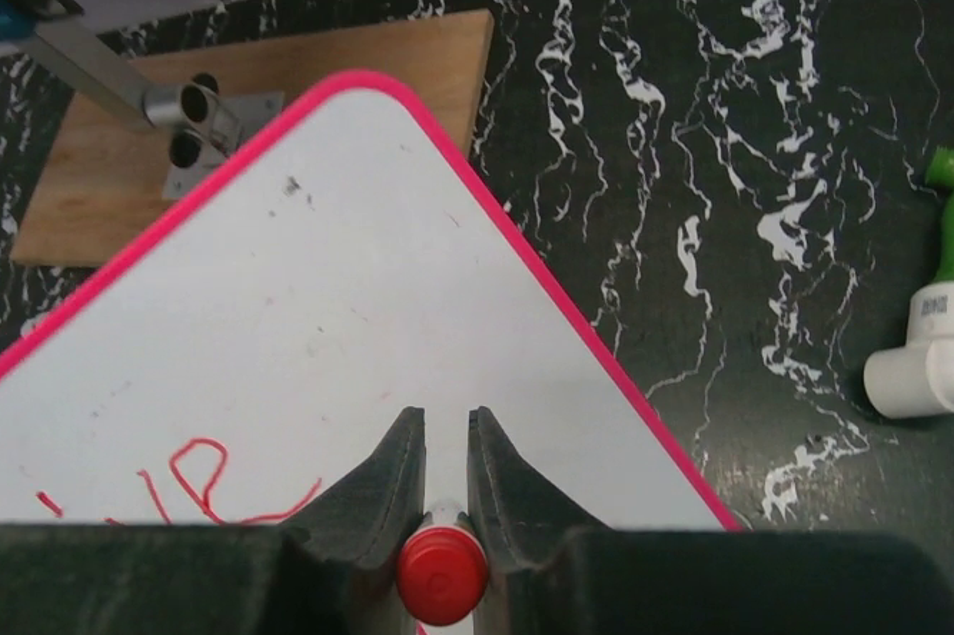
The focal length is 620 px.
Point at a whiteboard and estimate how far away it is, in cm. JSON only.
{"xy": [333, 295], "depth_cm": 22.8}
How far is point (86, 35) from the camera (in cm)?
42.0
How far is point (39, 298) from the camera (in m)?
0.561
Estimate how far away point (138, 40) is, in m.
0.642
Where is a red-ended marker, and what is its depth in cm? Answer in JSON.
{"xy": [442, 559], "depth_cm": 8.8}
